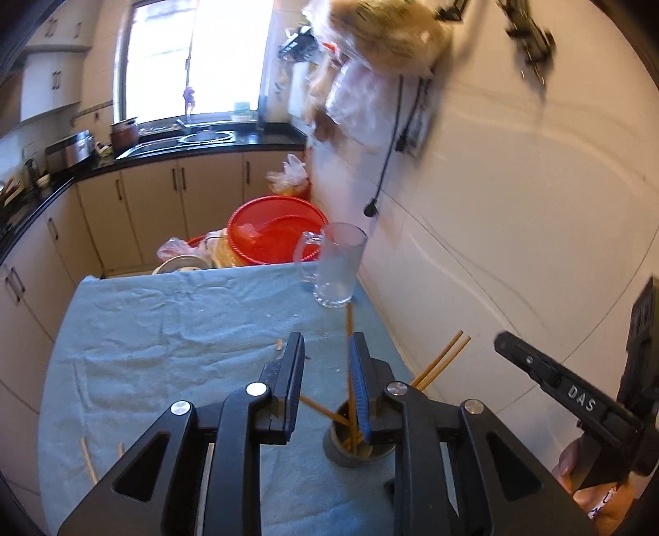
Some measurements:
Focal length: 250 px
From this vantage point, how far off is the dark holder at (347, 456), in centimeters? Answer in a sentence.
That's 21.7 centimetres.
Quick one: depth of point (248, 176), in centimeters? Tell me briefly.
128.4 centimetres.
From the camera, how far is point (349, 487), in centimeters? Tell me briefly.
Depth: 25.1 centimetres.
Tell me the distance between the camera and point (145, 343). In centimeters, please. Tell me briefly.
Around 35.6 centimetres.
